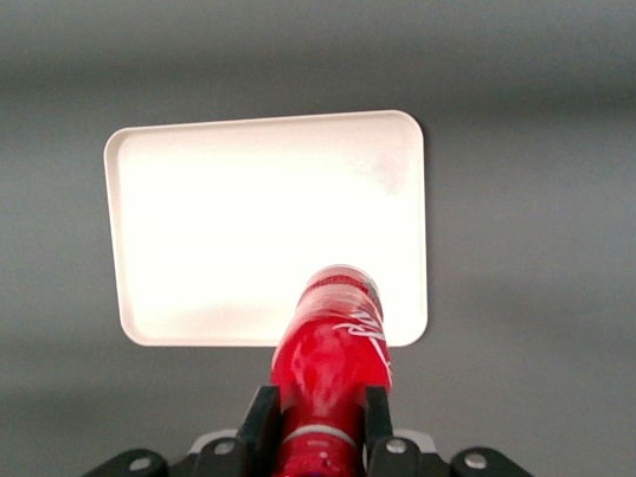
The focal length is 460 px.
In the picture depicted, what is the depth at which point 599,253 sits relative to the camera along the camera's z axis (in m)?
0.485

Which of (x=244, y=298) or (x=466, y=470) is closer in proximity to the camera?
(x=466, y=470)

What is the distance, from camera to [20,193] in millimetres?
596

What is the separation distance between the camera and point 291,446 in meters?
0.125

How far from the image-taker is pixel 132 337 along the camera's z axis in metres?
0.587

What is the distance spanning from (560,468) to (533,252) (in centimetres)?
26.3

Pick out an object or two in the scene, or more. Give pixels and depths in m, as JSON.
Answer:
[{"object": "coke bottle", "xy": [334, 349], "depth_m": 0.166}]

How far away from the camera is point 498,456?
9.7cm

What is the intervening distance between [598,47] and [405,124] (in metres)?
0.216

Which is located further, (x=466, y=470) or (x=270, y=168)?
(x=270, y=168)

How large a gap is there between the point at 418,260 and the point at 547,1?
0.307 m

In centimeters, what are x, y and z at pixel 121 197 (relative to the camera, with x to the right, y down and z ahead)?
(-24.0, -5.0, 57.3)

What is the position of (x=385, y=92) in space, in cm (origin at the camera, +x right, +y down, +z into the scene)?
(7.5, -16.2, 50.9)

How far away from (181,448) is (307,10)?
55.9cm

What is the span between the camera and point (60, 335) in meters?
0.606

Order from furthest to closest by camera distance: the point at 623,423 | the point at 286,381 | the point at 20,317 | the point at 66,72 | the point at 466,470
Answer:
the point at 20,317 → the point at 66,72 → the point at 623,423 → the point at 286,381 → the point at 466,470

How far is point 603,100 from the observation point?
471mm

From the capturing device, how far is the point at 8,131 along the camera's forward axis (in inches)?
23.25
